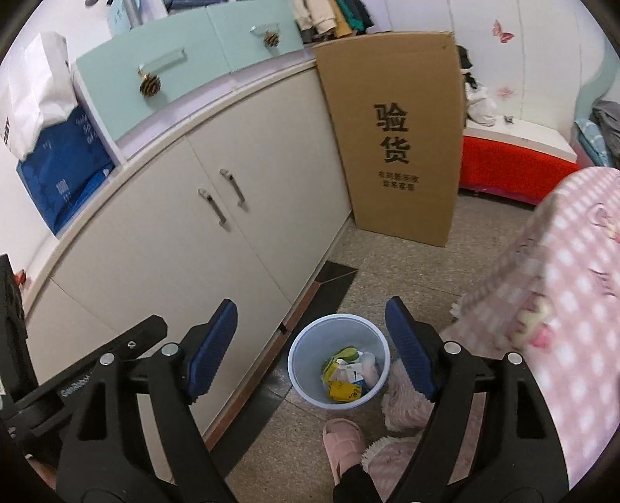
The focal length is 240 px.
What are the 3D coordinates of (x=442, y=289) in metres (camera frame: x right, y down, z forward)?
(0.505, 0.200, 0.806)

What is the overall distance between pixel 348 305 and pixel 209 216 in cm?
61.9

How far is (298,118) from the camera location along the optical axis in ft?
2.179

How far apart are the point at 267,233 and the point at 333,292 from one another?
0.417m

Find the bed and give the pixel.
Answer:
(573,278)

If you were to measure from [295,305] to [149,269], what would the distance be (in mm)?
591

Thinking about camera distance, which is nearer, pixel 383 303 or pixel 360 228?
pixel 383 303

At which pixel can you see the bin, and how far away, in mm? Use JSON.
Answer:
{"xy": [300, 360], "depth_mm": 588}

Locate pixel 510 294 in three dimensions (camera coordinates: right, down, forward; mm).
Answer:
(143, 41, 124)

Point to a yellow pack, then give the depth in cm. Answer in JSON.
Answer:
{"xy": [343, 391], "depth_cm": 59.9}

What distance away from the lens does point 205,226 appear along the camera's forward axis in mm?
493

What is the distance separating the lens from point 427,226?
90.3 centimetres

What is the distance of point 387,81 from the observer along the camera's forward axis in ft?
1.854

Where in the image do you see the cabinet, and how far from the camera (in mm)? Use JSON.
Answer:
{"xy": [240, 247], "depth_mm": 598}

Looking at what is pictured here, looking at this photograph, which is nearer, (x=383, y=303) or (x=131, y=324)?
(x=131, y=324)

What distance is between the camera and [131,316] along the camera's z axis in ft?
1.192

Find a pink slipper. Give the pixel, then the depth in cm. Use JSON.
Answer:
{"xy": [343, 439], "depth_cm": 41.1}

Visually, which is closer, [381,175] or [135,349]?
[135,349]

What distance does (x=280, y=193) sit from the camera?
68.2 centimetres

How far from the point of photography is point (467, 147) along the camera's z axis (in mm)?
869

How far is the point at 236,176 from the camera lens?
1.758 ft

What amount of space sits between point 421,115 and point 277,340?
910 millimetres
